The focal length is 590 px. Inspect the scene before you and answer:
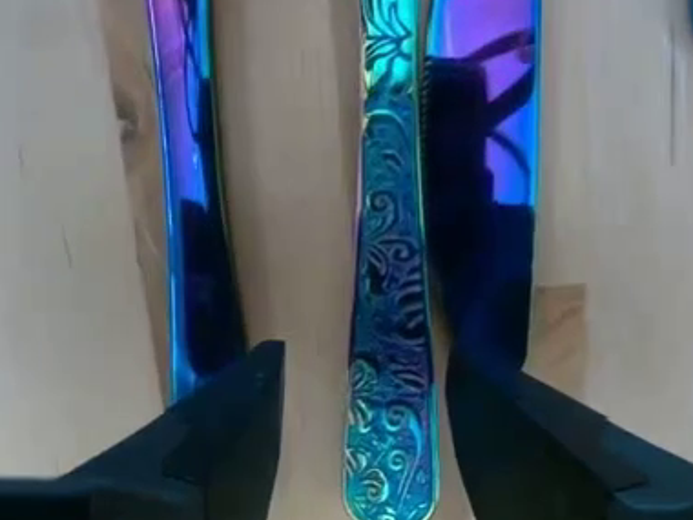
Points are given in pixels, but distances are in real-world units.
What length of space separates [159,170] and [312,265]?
0.113 ft

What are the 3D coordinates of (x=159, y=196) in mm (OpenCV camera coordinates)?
(-36, -12, 112)

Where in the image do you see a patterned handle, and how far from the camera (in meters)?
(385, 245), 0.106 meters

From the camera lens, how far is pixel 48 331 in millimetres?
118

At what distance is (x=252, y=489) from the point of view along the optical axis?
0.076m

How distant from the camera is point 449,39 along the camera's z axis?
10.2 centimetres

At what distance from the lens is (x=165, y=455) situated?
6.2 cm

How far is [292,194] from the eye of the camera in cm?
11.1

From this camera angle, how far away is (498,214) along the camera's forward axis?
10.6 centimetres

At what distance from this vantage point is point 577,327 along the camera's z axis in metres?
0.112

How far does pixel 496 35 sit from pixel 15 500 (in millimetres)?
97

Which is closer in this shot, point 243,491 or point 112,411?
point 243,491

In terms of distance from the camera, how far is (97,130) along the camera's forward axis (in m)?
0.111

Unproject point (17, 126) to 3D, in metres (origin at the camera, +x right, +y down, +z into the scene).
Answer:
(-0.064, -0.026, 0.111)

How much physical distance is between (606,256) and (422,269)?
0.034 metres

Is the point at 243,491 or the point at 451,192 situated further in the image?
the point at 451,192

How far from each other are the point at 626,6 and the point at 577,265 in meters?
0.045
